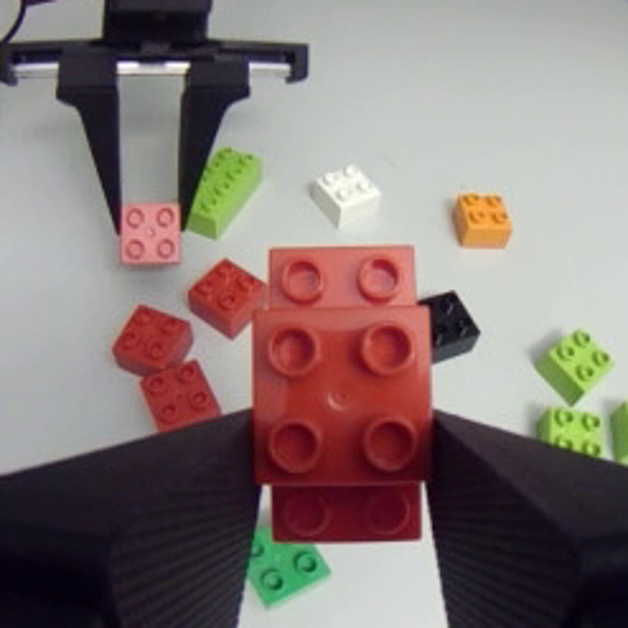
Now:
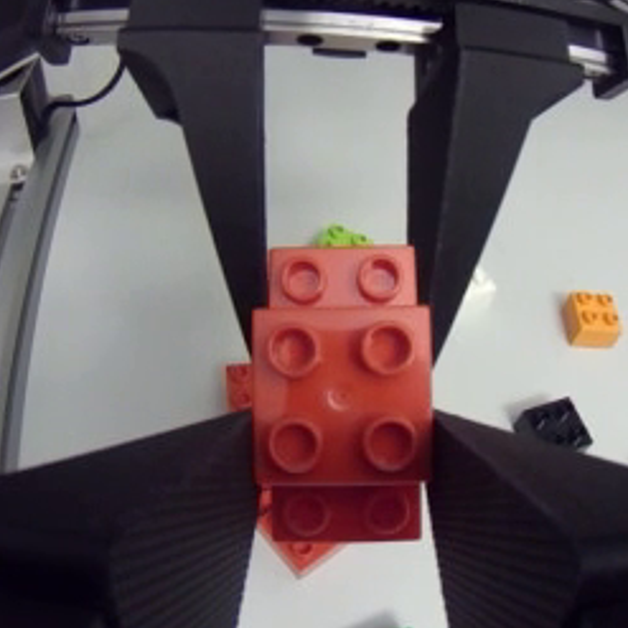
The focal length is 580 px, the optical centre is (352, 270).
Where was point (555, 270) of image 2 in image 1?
[445, 179]
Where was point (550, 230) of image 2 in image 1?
[442, 143]
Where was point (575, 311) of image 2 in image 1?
[463, 212]
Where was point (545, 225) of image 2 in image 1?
[437, 138]
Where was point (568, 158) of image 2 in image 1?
[465, 79]
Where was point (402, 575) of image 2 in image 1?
hidden
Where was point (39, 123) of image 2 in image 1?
out of view
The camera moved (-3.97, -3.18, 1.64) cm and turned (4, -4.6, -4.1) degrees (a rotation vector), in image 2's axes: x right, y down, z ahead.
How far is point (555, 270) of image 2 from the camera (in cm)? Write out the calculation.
Same point in image 1: (445, 179)
Lens distortion: too large to triangulate
Estimated depth ≈ 39.7 cm
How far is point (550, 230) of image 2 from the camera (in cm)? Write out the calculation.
Same point in image 1: (442, 143)
Lens distortion: too large to triangulate
Estimated depth ≈ 42.7 cm
